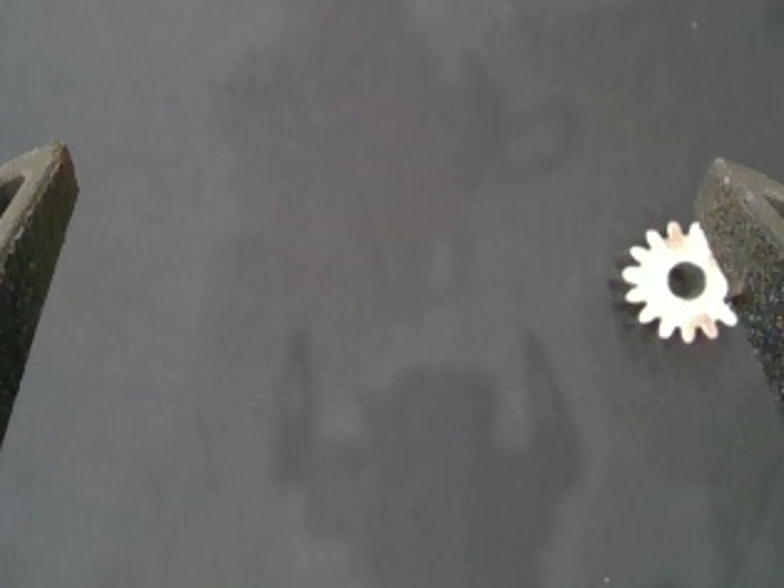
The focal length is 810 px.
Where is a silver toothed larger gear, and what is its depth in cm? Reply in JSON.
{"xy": [678, 280], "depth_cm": 36.5}
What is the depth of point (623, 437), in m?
0.36
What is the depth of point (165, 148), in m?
0.41
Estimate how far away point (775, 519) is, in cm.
34.5
